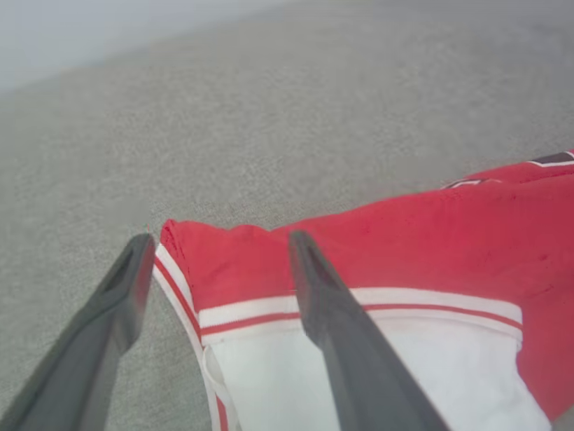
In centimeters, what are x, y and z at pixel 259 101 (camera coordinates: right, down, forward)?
(-2.4, -10.2, 30.6)

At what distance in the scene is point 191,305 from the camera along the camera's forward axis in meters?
0.192

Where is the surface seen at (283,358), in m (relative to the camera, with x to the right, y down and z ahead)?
(-0.002, 0.077, 0.184)

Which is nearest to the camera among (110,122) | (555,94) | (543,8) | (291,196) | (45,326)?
(45,326)

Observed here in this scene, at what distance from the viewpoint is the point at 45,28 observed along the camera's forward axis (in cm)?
43.4

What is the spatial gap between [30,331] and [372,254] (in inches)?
8.57

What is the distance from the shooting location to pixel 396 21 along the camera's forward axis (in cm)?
39.2

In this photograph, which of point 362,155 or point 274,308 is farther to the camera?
point 362,155

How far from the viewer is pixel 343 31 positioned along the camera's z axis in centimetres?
37.7

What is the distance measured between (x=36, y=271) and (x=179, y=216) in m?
0.103

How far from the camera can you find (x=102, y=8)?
1.488 ft

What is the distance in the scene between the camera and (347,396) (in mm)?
66

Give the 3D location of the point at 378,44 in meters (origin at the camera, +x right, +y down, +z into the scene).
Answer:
(0.093, -0.175, 0.362)

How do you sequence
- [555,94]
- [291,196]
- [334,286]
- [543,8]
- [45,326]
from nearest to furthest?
[334,286] < [45,326] < [291,196] < [555,94] < [543,8]

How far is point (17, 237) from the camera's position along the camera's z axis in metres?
0.219

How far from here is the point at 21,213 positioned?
0.755ft

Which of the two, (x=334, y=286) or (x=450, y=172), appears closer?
(x=334, y=286)

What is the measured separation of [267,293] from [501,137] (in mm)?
236

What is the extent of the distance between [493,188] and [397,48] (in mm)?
188

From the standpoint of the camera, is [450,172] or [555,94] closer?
[450,172]

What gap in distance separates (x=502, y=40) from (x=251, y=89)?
10.72 inches

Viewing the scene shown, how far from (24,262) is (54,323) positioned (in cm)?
5.4

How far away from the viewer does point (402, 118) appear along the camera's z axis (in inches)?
11.84
